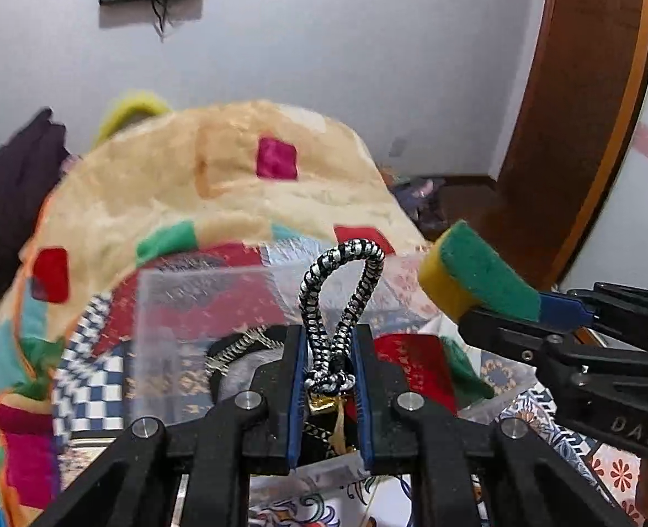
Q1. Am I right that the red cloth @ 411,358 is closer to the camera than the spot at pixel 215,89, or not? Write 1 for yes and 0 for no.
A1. 1

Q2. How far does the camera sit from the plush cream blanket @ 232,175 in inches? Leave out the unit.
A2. 23.4

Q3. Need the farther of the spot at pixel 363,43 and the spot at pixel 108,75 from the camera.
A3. spot at pixel 363,43

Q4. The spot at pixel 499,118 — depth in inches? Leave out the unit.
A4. 73.9

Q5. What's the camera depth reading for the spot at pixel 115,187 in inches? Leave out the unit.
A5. 20.9

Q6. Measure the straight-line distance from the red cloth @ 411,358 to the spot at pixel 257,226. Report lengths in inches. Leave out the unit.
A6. 13.0

